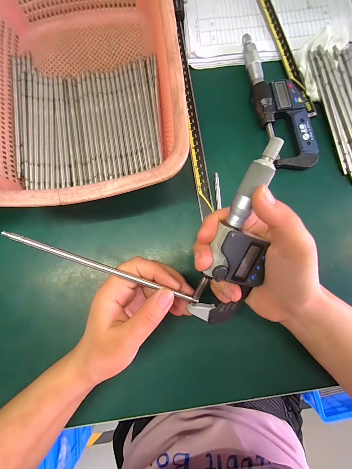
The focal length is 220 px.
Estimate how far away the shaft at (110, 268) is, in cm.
18.2
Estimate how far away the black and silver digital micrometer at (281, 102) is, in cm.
26.8
